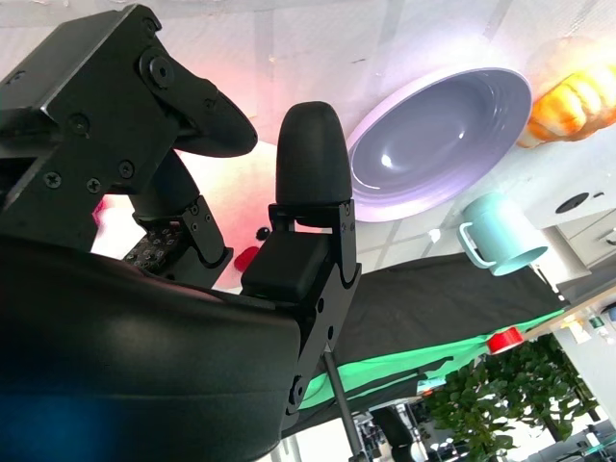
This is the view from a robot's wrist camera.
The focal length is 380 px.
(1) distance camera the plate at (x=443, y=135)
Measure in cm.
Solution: 36.9 cm
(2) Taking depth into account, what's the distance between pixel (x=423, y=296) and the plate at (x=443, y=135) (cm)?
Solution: 69.4 cm
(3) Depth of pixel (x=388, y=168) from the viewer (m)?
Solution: 0.388 m
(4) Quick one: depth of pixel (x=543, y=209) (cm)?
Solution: 65.9 cm
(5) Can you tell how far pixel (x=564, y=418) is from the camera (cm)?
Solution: 336.3 cm
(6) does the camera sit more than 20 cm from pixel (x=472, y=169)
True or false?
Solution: true
